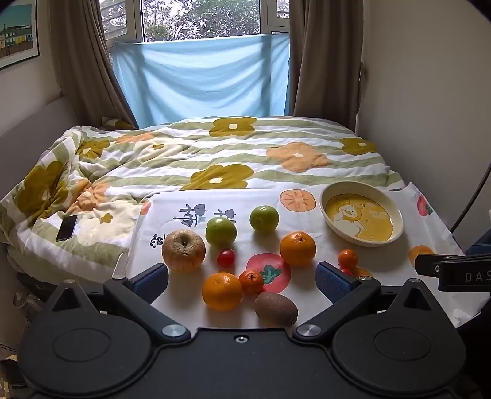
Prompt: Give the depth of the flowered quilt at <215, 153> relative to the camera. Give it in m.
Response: 1.052

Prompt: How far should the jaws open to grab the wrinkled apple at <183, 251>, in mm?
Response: 68

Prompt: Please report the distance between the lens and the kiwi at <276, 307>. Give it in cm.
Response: 28.4

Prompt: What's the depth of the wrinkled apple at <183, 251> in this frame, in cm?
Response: 33.2

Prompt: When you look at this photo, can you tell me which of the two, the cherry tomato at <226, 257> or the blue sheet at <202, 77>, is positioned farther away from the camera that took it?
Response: blue sheet

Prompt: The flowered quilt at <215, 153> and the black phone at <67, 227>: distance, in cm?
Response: 73.7

